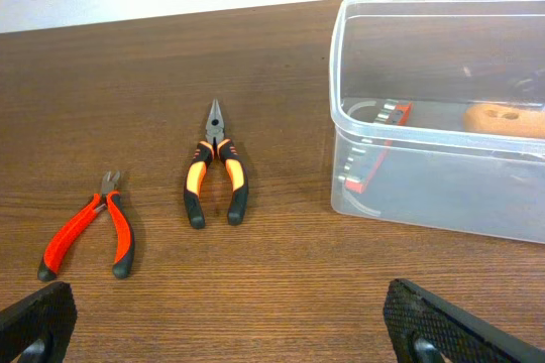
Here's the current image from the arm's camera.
which way sideways does the orange-and-black-handled pliers @ 108,198 need to go in the picture to line up with the gripper?
1: right 2: left
Answer:
1: right
Please indicate whether the wooden handle @ 489,119 is to the right or left of the gripper jaws in the image.
1: right 2: left
Answer:
1: right
left or right: which way must the container @ 431,56 shift to be centred horizontally in the frame?
1: left 2: right
Answer:
1: left
If the robot picked up the wooden handle @ 489,119, which way would it have to carry it in the image to reach the container @ 431,56, down or up?
1: up 2: down
Answer:
1: up
